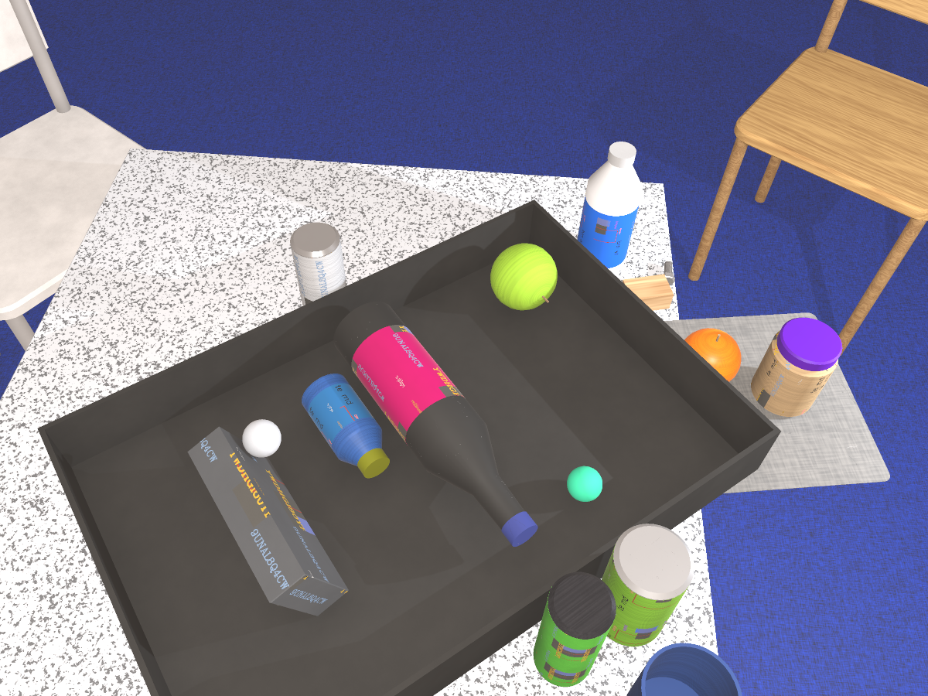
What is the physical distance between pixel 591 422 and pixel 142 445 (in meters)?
0.478

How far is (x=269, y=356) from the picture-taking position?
2.953 feet

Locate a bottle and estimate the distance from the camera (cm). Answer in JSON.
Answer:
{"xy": [346, 424], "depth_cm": 81.4}

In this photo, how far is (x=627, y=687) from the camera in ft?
2.354

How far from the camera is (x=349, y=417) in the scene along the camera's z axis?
0.819 metres

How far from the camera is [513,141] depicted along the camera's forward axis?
2.388 meters

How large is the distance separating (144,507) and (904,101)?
5.731 ft

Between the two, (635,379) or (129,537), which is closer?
(129,537)

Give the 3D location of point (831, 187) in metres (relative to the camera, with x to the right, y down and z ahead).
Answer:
(1.038, -0.453, 2.294)

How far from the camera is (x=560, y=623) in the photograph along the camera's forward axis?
0.618m

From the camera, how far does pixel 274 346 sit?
894mm

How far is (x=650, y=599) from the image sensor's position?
2.124ft

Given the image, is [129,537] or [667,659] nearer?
[667,659]

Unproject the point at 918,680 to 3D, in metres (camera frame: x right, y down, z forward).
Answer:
(0.819, 0.599, 1.465)

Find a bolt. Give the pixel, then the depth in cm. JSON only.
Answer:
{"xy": [669, 272], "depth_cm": 101.4}

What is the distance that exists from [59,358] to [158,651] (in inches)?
14.88

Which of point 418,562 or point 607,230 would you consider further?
point 607,230

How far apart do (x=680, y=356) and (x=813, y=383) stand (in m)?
0.136

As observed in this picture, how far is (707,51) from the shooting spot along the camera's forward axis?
2.705m
